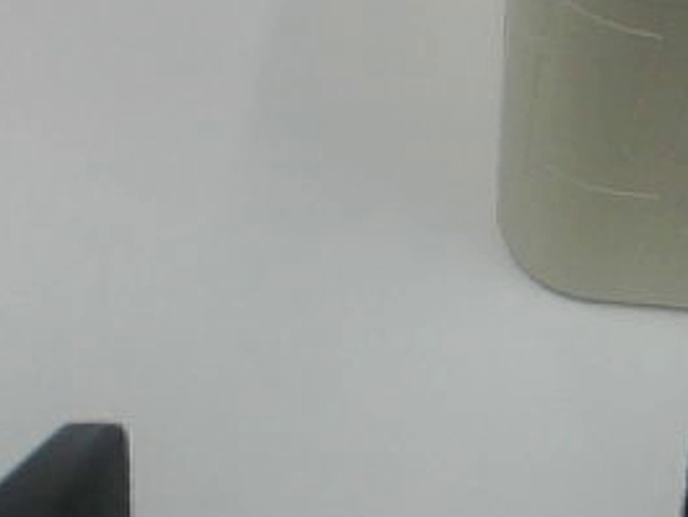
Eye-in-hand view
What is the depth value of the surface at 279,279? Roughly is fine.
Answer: 43 cm
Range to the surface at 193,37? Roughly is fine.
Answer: 49 cm
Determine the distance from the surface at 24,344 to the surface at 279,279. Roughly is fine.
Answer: 8 cm
